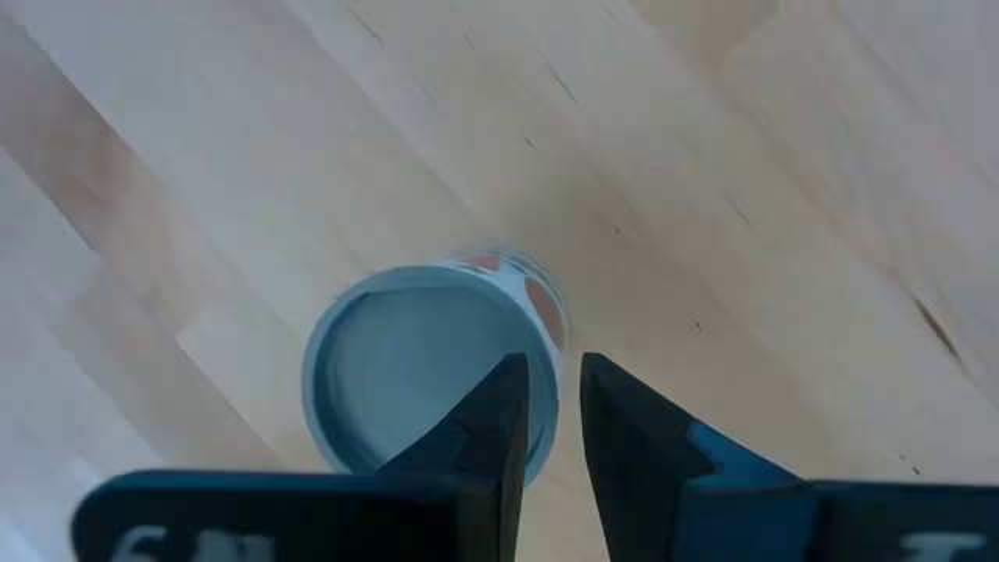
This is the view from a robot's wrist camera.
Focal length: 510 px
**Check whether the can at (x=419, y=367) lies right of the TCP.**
No

